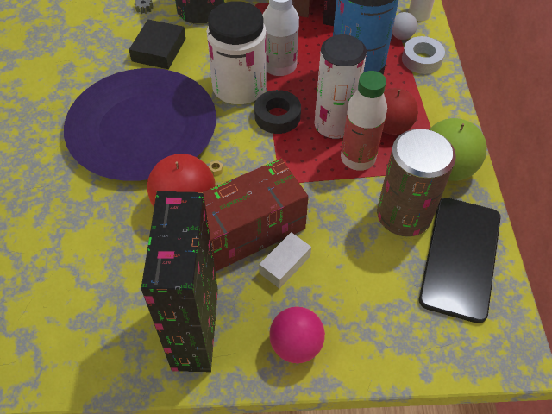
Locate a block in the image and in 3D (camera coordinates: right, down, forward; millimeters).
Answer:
(285, 260), at (10, 59, 684)

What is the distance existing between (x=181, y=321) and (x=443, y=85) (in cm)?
53.7

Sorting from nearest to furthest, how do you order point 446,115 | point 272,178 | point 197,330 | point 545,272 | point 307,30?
1. point 197,330
2. point 272,178
3. point 446,115
4. point 307,30
5. point 545,272

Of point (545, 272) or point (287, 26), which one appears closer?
point (287, 26)

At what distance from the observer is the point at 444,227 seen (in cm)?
72.6

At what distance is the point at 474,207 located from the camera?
742mm

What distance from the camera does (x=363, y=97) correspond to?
27.27 inches

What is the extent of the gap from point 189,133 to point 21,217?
0.230m

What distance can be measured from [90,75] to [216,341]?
445mm

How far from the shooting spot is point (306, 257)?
70.2cm

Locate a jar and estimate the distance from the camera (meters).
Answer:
(237, 52), 0.762 meters

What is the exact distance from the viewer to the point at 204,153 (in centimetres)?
79.7

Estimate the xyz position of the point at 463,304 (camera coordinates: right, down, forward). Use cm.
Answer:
(20.3, 10.5, 67.0)

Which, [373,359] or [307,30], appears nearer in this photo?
[373,359]

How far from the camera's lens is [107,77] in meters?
0.853

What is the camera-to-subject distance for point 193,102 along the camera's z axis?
833 mm

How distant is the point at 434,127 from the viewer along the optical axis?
0.747 m

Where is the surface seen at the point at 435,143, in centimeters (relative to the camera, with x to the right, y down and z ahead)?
(16.7, -6.7, 65.0)

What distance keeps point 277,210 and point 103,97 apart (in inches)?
12.90
